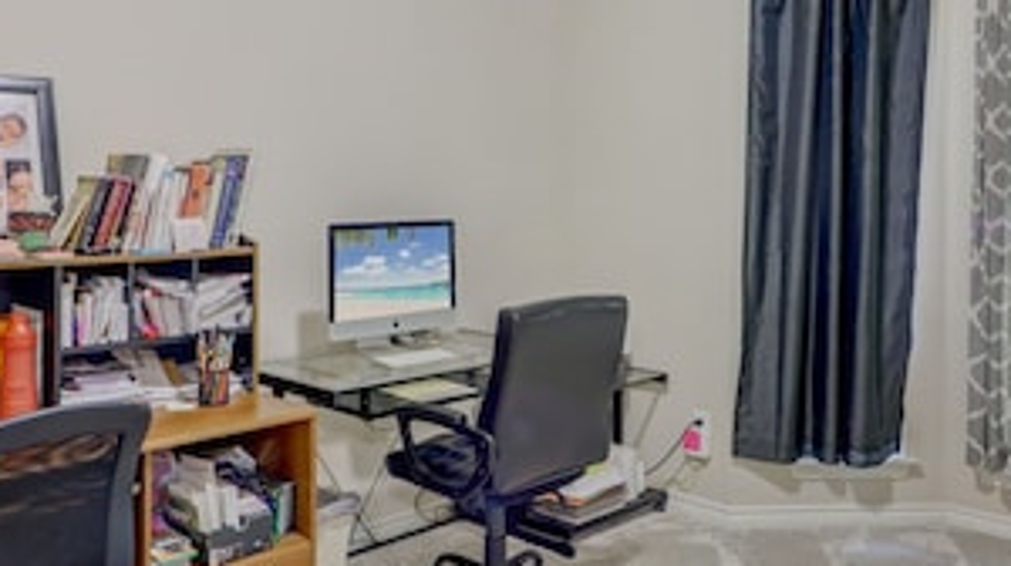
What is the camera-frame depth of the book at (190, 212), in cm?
279.9
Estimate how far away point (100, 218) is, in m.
2.637
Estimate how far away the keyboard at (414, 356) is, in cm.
334.6
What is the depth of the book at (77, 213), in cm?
261.9
